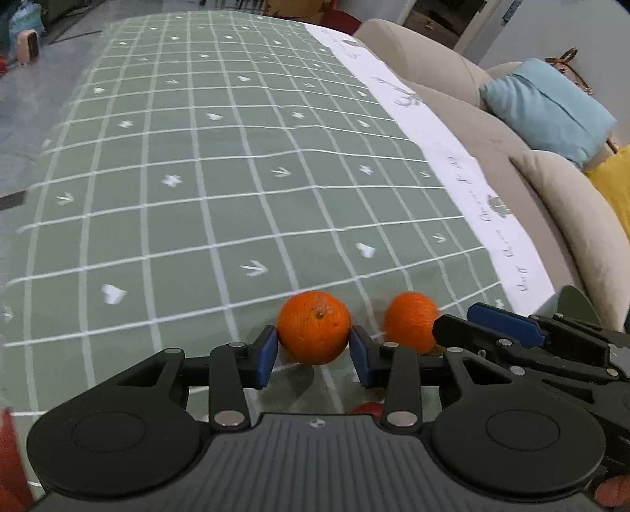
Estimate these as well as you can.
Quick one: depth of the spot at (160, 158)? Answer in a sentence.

It's roughly 22.2 cm from the lens.

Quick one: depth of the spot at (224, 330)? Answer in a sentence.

It's roughly 17.4 cm from the lens.

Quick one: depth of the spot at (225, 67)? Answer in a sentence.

It's roughly 33.7 cm from the lens.

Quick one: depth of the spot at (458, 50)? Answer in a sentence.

It's roughly 200.0 cm from the lens.

